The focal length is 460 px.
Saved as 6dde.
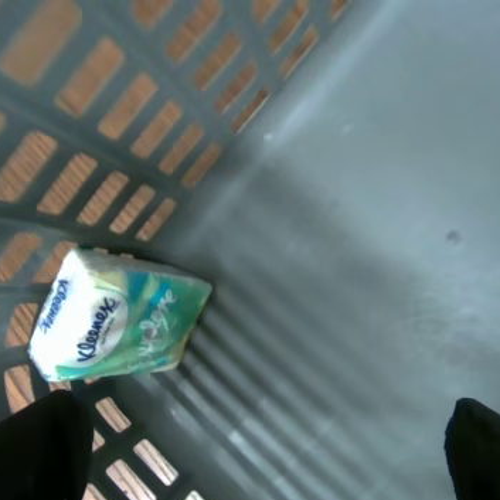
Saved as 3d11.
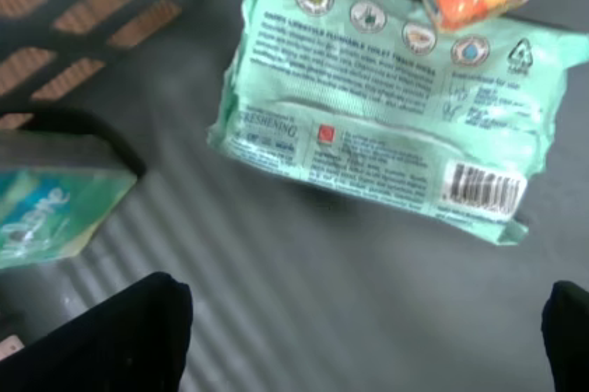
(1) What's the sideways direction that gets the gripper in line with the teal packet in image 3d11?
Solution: right
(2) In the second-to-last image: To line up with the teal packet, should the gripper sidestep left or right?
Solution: left
